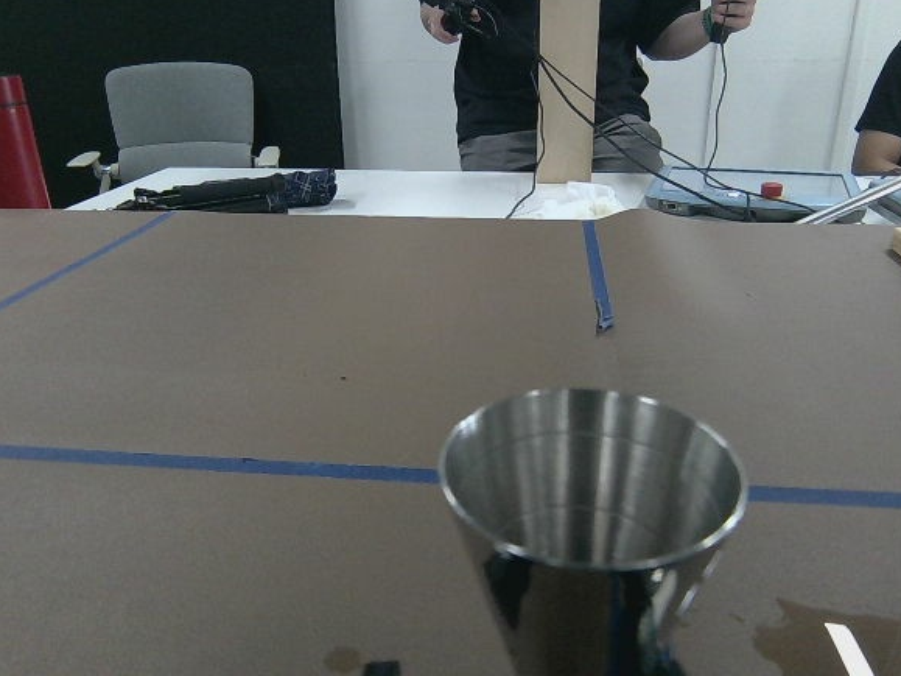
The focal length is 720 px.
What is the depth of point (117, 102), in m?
2.238
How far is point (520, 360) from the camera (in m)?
0.408
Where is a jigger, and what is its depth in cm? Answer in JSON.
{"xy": [596, 500], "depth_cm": 14.1}
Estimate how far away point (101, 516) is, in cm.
28.7
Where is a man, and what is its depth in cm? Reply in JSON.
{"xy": [651, 14], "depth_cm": 149.0}
